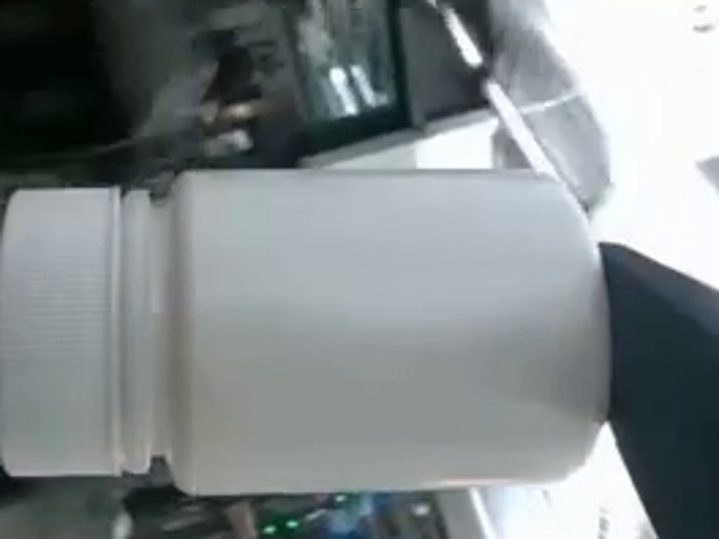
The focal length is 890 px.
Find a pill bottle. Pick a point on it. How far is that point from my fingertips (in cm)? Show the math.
Where the fingertips would meet: pixel (322, 296), depth ≈ 10.9 cm
Pill bottle: pixel (309, 336), depth ≈ 9.7 cm
Forward = object depth - fingertip depth = 9.7 - 10.9 = -1.2 cm
Right of the fingertips ≈ -0.3 cm
Down from the fingertips ≈ 0.2 cm
Total distance = √(forward² + right² + down²) = √((-1.2)² + (-0.3)² + 0.2²) = 1.3 cm
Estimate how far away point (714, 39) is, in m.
3.29
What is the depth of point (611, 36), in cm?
391.6
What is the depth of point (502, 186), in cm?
11.0
